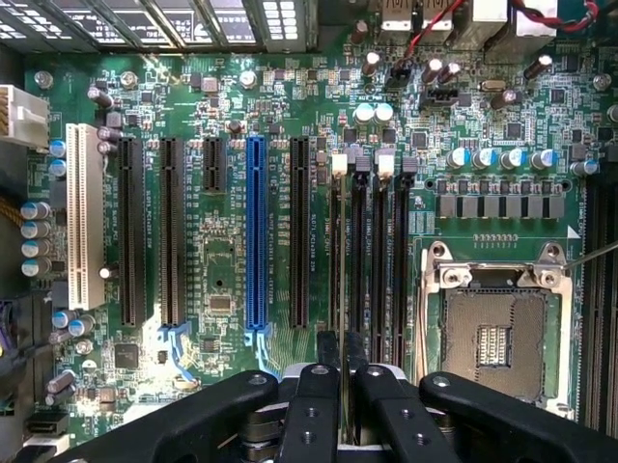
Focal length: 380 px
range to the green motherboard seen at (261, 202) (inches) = 7
